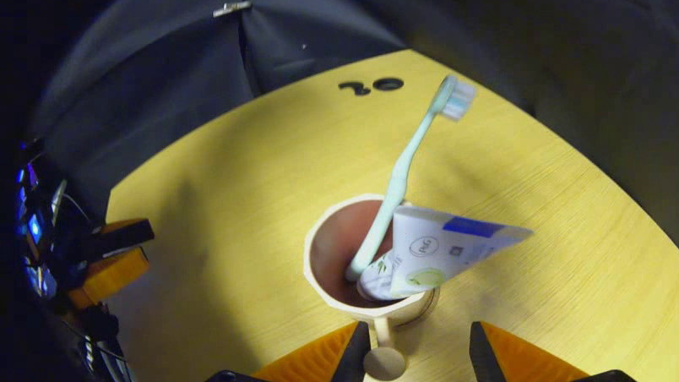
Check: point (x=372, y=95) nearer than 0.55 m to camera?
yes
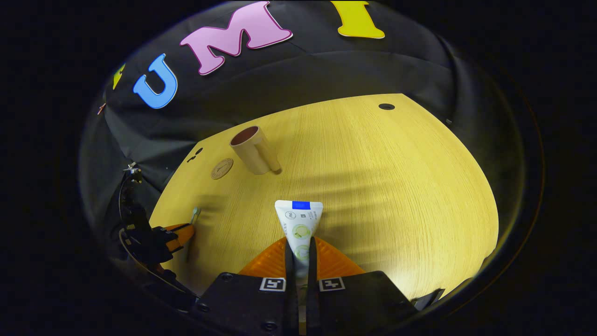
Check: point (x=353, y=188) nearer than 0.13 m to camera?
no
